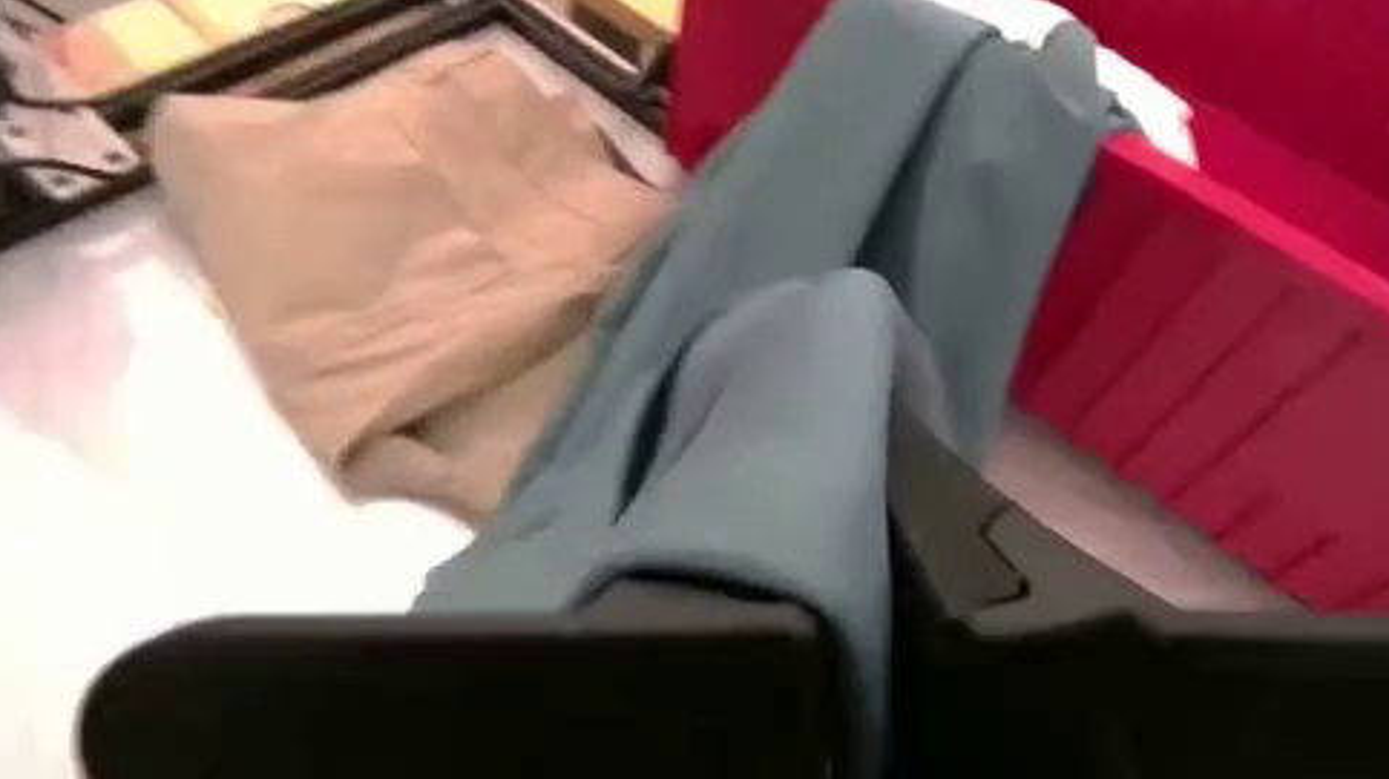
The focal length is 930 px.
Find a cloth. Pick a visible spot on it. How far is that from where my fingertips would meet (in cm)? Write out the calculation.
Where the fingertips would meet: at (819, 421), depth ~ 10.9 cm
Cloth: at (412, 217), depth ~ 54.6 cm
Ahead = object depth - fingertip depth = 54.6 - 10.9 = 43.7 cm
Right of the fingertips ~ -19.8 cm
Down from the fingertips ~ -4.6 cm
Straight-line distance = sqrt(ahead**2 + right**2 + down**2) = sqrt(43.7**2 + (-19.8)**2 + (-4.6)**2) = 48.2 cm
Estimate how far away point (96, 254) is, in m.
0.535
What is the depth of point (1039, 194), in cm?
39.9
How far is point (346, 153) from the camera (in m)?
0.548
